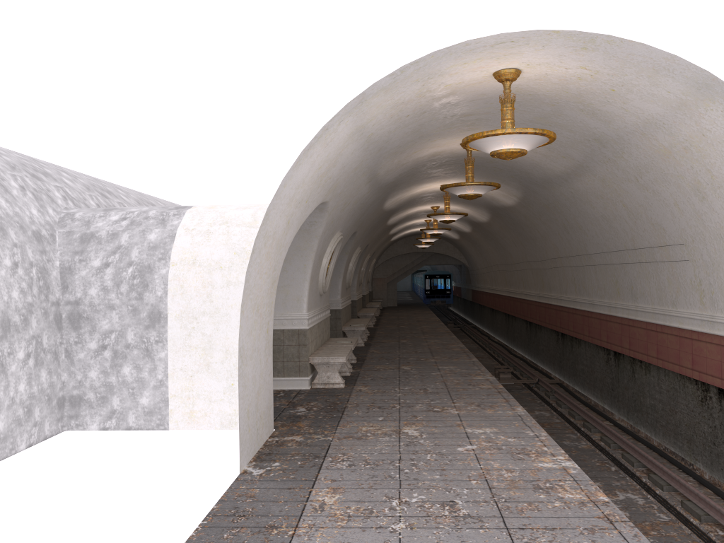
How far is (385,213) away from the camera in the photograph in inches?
665

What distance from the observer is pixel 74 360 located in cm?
761

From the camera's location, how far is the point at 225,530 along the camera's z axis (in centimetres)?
450

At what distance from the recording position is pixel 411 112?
7.56 metres

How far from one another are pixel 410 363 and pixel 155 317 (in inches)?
258

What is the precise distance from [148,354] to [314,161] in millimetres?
3168

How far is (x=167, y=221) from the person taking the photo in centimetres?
810

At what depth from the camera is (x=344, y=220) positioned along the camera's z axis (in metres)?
11.6

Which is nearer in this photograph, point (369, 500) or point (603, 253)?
point (369, 500)

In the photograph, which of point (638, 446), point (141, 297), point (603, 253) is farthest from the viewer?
point (603, 253)

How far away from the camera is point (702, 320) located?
8459mm

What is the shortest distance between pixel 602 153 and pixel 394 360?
20.9 feet

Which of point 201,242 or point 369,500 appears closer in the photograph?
point 369,500

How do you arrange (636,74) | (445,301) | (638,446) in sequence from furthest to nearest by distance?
1. (445,301)
2. (638,446)
3. (636,74)

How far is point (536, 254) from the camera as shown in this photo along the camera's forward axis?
1747cm

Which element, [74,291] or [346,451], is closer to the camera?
[346,451]

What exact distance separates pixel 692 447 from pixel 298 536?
7.05m

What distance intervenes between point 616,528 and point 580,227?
8927mm

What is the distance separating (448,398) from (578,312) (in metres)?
6.41

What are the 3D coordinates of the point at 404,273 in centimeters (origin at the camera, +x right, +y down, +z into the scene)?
(253, 15, 3704)

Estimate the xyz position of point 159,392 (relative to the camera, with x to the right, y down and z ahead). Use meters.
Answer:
(-2.44, 1.46, 7.54)

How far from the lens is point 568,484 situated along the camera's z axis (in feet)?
17.5

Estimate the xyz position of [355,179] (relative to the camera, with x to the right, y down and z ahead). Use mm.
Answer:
(-100, -1365, 9345)
